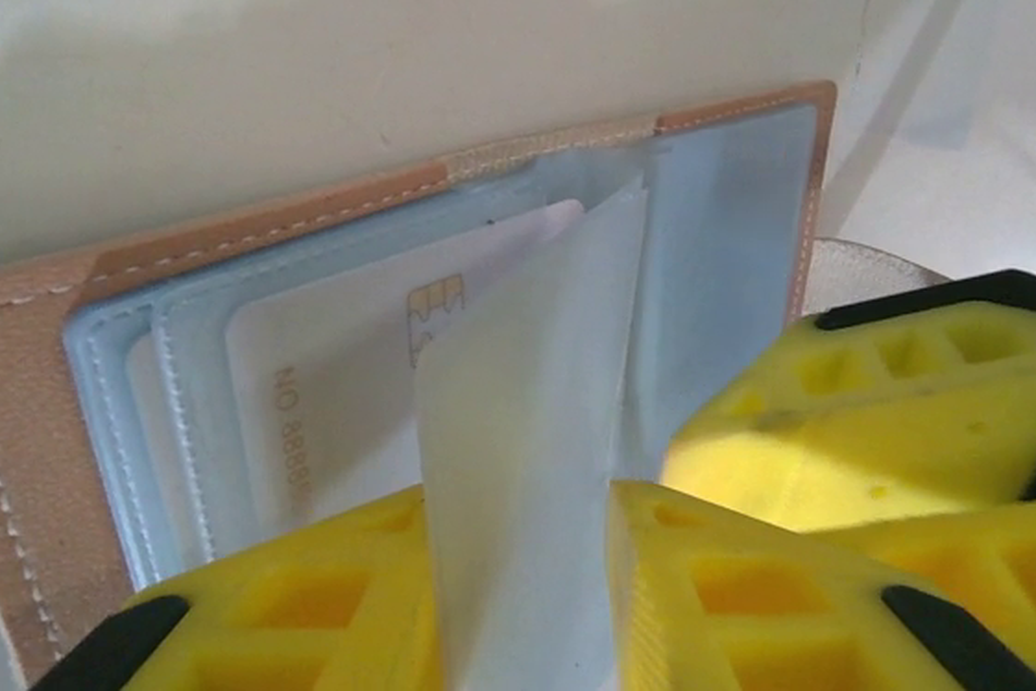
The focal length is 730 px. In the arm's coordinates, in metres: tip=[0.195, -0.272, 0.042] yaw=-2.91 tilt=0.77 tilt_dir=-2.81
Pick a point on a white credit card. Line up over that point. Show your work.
White credit card: at (325, 350)
Where the gripper would land: (528, 512)
Offset right in the image ≈ -0.015 m
Offset up in the image ≈ 0.023 m
Image right, in the arm's axes = (cos(yaw), sin(yaw)) = (cos(-2.91), sin(-2.91)) = (-0.973, -0.230)
Image up, in the arm's axes = (-sin(yaw), cos(yaw)) = (0.230, -0.973)
Move = offset right × image right + offset up × image up = -0.015 × (-0.973, -0.230) + 0.023 × (0.230, -0.973) = (0.020, -0.019) m
Goal = tip + move = (0.195, -0.272) + (0.020, -0.019) = (0.215, -0.291) m
Distance to move = √(0.020² + (-0.019)²) = 0.028 m
Lined up to begin with (within 0.02 m)? 0.028 ≥ 0.02, so no
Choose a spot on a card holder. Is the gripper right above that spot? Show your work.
Card holder: at (728, 169)
Where the gripper would land: (528, 512)
Offset right in the image ≈ 0.071 m
Offset up in the image ≈ 0.028 m
Image right, in the arm's axes = (cos(yaw), sin(yaw)) = (cos(-2.91), sin(-2.91)) = (-0.973, -0.230)
Image up, in the arm's axes = (-sin(yaw), cos(yaw)) = (0.230, -0.973)
Move = offset right × image right + offset up × image up = 0.071 × (-0.973, -0.230) + 0.028 × (0.230, -0.973) = (-0.063, -0.044) m
Goal = tip + move = (0.195, -0.272) + (-0.063, -0.044) = (0.132, -0.316) m
Distance to move = √((-0.063)² + (-0.044)²) = 0.077 m
Lined up (within 0.02 m)? 0.077 ≥ 0.02, so no
